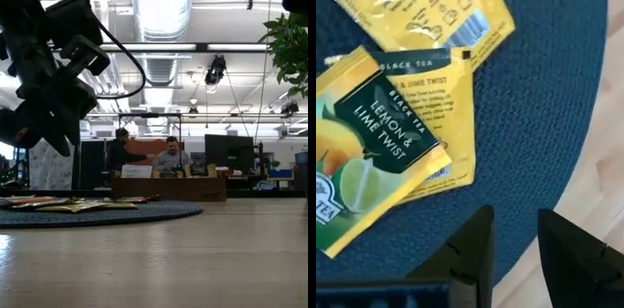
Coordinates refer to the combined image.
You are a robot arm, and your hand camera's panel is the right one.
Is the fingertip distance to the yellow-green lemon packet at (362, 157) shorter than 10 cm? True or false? True.
